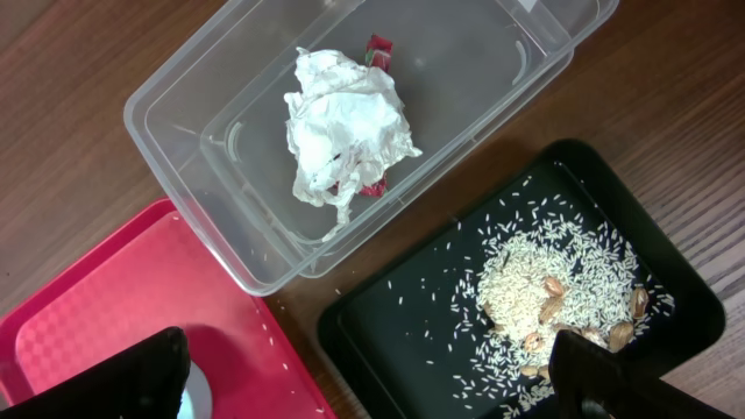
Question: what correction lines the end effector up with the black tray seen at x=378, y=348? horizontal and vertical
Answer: Right 8 millimeters / down 192 millimeters

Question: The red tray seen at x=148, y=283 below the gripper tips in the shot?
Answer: No

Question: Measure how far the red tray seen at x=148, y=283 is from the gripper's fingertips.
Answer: 372 millimeters

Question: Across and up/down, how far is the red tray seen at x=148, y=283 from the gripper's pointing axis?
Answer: Left 229 millimeters / down 160 millimeters

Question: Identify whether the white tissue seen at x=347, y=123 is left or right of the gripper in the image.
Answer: Left

